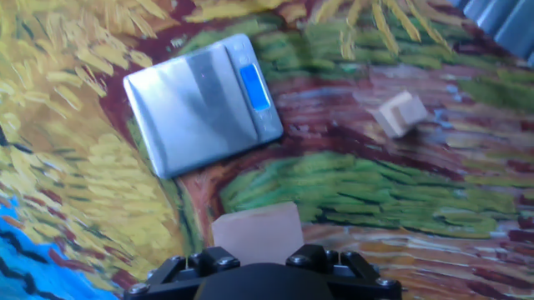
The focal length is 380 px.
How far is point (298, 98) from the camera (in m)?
0.363
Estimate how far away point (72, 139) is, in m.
0.370
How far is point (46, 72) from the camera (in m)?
0.374
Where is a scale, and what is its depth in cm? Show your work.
Pixel: (198, 96)
Edge pixels: (141, 129), (265, 83)
Span in the image = √((265 - 141)² + (129 - 83)²) = 132 px
Actual span ≈ 12.6 cm
Distance from the camera = focal length · actual span / span in the image = 380 · 12.6 / 132 = 36.3 cm
